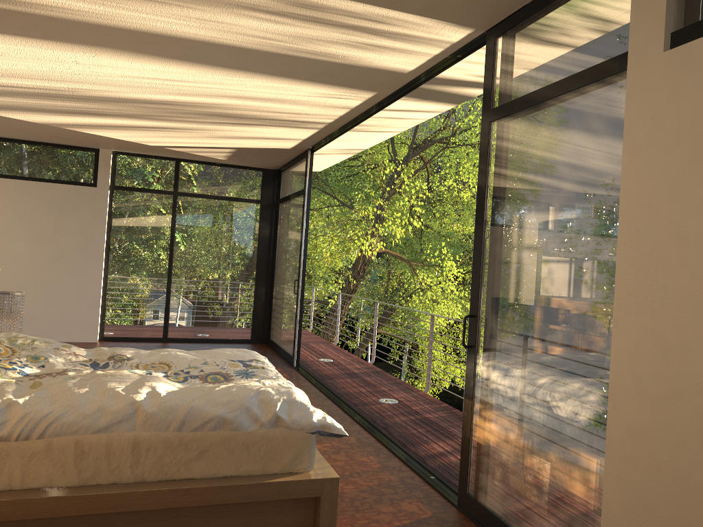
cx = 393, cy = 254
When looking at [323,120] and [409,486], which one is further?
[323,120]

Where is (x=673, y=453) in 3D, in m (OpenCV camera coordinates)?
(0.85, 0.60, 1.84)

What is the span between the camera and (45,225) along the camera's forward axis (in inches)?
297

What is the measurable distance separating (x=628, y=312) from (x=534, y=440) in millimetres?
796

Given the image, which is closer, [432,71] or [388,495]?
[388,495]

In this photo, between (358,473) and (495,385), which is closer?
(495,385)

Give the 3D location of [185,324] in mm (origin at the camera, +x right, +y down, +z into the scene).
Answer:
(-2841, 949, 8246)

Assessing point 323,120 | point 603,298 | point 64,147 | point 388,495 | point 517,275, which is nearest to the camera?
point 603,298

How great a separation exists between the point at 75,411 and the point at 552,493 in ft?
6.39

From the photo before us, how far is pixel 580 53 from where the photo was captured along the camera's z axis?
2.44 m

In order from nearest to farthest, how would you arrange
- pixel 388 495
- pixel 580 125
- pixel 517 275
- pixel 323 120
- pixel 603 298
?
pixel 603 298 < pixel 580 125 < pixel 517 275 < pixel 388 495 < pixel 323 120

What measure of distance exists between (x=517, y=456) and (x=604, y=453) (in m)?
0.57

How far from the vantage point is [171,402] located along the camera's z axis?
2.61 m

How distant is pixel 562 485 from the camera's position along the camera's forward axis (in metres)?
2.36

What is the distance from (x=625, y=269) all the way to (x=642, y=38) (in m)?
0.79

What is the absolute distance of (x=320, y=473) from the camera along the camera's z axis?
2.73m

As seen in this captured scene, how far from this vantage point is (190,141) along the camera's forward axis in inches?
229

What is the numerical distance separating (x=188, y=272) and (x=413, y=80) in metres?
5.28

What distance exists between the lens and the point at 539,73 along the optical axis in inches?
106

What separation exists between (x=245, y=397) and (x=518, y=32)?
212 centimetres

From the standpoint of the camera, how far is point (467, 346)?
3089 mm

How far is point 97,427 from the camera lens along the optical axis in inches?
96.5

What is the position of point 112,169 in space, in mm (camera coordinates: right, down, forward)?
(-3660, -1103, 7905)
